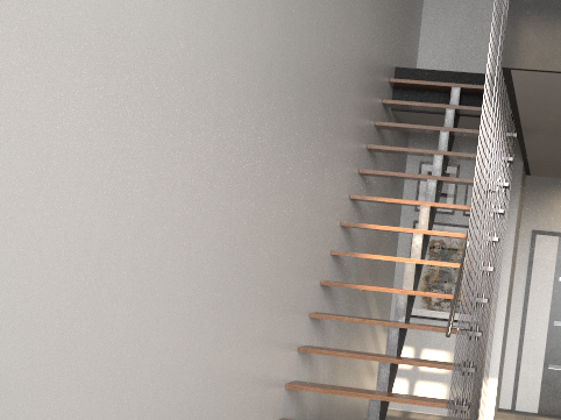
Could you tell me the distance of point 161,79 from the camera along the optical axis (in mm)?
4192

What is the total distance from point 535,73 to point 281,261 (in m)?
1.82

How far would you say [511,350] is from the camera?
11.3 m

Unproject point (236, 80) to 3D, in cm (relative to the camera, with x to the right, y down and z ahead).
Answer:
(-20, -61, 509)

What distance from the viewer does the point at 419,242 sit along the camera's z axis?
295 inches

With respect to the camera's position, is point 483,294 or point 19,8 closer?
point 19,8

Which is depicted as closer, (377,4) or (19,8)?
(19,8)

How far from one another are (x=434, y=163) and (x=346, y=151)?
0.95 meters

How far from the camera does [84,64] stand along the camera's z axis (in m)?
3.56

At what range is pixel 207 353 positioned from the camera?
4.96 metres

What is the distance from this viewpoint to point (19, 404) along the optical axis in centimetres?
325

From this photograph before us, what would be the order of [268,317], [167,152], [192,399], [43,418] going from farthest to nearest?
[268,317], [192,399], [167,152], [43,418]

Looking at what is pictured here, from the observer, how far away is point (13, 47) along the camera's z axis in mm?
3126

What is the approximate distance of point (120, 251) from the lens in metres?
3.91

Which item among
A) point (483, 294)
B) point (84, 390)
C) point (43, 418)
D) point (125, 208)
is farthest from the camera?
point (483, 294)

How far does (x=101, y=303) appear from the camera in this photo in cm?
378

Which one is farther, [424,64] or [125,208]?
[424,64]

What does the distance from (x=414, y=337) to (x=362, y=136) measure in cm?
298

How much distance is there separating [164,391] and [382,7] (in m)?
4.90

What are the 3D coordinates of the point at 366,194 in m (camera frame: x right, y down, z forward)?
(0.71, -0.12, 8.56)

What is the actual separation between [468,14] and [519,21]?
190 inches

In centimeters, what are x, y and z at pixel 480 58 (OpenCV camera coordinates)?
(201, -150, 1041)

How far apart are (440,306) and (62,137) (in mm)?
7364
